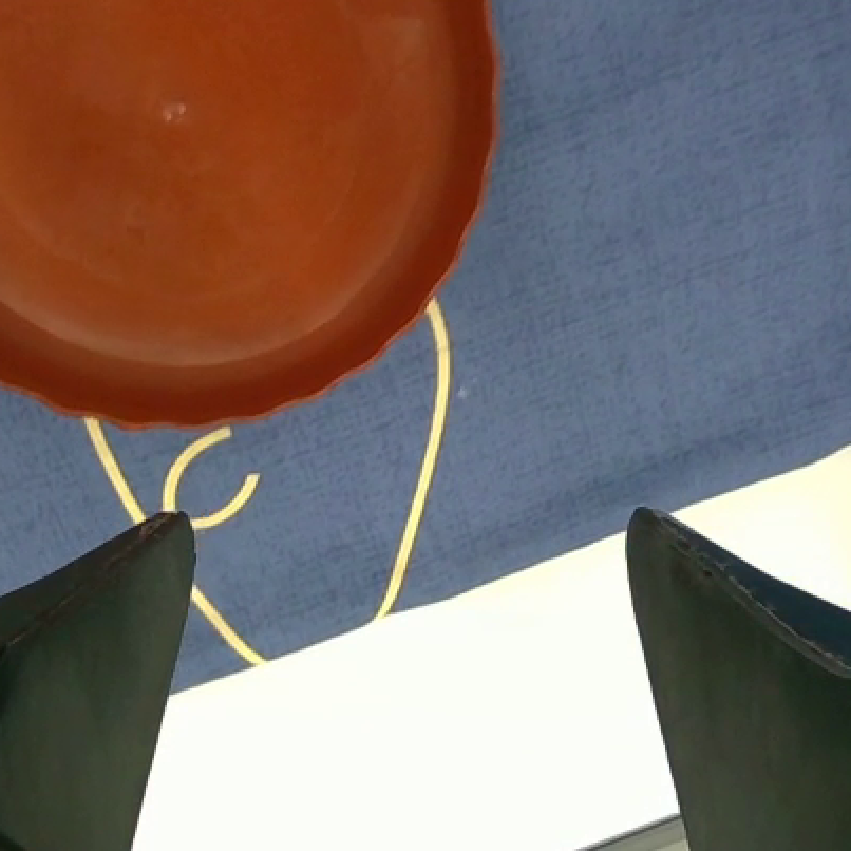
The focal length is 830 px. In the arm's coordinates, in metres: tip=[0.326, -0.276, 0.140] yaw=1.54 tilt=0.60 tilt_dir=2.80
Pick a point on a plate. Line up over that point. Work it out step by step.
Plate: at (159, 161)
Spot straight below the gripper: (341, 393)
Error right in the picture ≈ -0.047 m
Error up in the picture ≈ 0.066 m
Picture right, in the arm's axes = (cos(yaw), sin(yaw)) = (cos(1.54), sin(1.54)) = (0.031, 1.000)
Picture up, in the arm's axes = (-sin(yaw), cos(yaw)) = (-1.000, 0.031)
Move = error right × picture right + error up × picture up = -0.047 × (0.031, 1.000) + 0.066 × (-1.000, 0.031) = (-0.067, -0.045) m
Goal = tip + move = (0.326, -0.276) + (-0.067, -0.045) = (0.259, -0.321) m
Distance to move = √((-0.067)² + (-0.045)²) = 0.081 m
Already lined up (within 0.02 m)? 0.081 ≥ 0.02, so no
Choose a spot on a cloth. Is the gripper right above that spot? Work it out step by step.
Cloth: at (763, 235)
Spot straight below the gripper: (341, 393)
Error right in the picture ≈ 0.143 m
Error up in the picture ≈ 0.041 m
Picture right, in the arm's axes = (cos(yaw), sin(yaw)) = (cos(1.54), sin(1.54)) = (0.031, 1.000)
Picture up, in the arm's axes = (-sin(yaw), cos(yaw)) = (-1.000, 0.031)
Move = error right × picture right + error up × picture up = 0.143 × (0.031, 1.000) + 0.041 × (-1.000, 0.031) = (-0.037, 0.144) m
Goal = tip + move = (0.326, -0.276) + (-0.037, 0.144) = (0.289, -0.132) m
Distance to move = √((-0.037)² + 0.144²) = 0.149 m
Lined up (within 0.02 m)? 0.149 ≥ 0.02, so no
